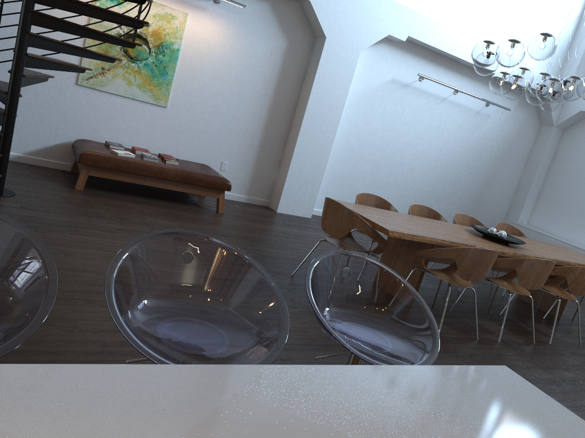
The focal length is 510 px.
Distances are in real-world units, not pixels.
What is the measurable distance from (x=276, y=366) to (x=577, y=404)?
344 cm

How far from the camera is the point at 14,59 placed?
14.5ft

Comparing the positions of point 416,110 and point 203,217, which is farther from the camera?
point 416,110

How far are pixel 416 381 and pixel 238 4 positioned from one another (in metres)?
5.93

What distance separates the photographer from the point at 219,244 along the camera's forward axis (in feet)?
5.29

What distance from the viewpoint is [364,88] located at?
7801 millimetres

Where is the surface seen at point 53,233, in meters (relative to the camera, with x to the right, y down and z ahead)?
(-1.93, 0.12, 4.10)

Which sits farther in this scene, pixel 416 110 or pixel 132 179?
pixel 416 110

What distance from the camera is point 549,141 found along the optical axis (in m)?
9.58

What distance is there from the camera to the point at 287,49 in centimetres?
707

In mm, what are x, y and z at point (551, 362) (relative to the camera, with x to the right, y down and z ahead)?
(2277, 1266, 4463)

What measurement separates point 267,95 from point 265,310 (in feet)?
19.6

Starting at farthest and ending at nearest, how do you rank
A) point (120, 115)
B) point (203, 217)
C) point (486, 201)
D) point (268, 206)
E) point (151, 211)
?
point (486, 201), point (268, 206), point (120, 115), point (203, 217), point (151, 211)

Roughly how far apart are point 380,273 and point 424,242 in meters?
2.58

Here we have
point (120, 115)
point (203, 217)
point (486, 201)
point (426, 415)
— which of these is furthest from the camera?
point (486, 201)

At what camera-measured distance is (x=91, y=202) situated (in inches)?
207

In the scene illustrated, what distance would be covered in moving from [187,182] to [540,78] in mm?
3981

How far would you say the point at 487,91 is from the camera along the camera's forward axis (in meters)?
8.91

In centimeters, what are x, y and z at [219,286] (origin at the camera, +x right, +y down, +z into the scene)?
(-23, 21, 161)

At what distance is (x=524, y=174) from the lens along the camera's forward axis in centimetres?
993

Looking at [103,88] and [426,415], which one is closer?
[426,415]

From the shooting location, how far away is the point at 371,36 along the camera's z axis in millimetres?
7240

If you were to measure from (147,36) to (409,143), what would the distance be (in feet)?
14.7
